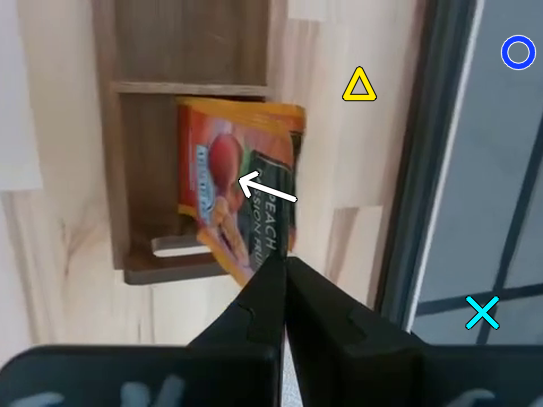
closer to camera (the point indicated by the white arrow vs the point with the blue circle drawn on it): The point indicated by the white arrow.
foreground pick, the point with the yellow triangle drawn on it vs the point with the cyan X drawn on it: The point with the yellow triangle drawn on it.
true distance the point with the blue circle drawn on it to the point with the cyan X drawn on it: 45.2 inches.
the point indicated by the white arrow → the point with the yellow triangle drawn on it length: 5.6 inches.
